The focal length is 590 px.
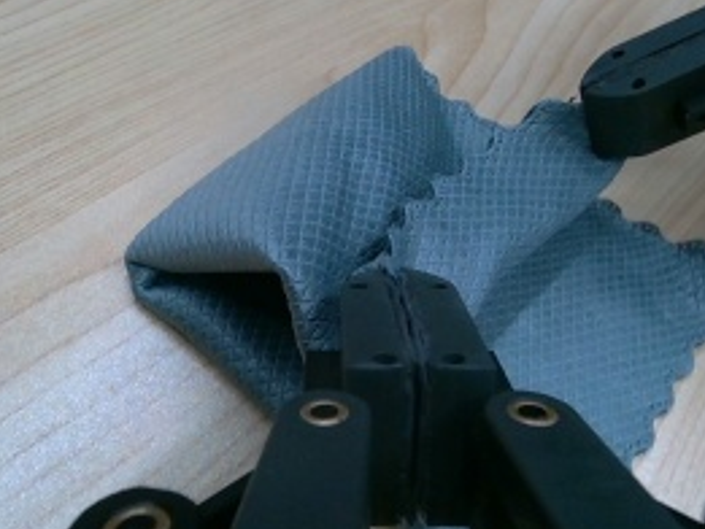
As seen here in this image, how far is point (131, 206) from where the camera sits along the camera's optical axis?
0.152 meters

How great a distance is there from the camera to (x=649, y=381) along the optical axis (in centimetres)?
14.8

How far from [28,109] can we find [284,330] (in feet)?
0.347

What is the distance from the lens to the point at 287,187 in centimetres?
11.1

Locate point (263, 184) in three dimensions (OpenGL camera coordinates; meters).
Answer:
(-0.017, 0.015, -0.112)

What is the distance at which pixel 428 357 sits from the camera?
78 millimetres

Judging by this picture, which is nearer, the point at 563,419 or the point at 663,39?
the point at 563,419

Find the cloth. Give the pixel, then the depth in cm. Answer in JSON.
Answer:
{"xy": [357, 176], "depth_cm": 12.3}

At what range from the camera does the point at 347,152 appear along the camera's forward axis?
0.125 meters

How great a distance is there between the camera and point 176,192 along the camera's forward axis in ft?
0.514

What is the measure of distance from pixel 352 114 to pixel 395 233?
3.6 cm

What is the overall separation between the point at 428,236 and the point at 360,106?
0.042 m

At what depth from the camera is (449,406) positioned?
76 millimetres

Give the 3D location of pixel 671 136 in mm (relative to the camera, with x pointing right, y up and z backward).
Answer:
(77, 31, -145)

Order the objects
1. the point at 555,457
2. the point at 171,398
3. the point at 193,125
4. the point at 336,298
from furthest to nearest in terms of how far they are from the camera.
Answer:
the point at 193,125, the point at 171,398, the point at 336,298, the point at 555,457

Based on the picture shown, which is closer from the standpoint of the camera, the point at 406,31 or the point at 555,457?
the point at 555,457

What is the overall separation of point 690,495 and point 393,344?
0.310ft

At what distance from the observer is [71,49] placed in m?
0.181
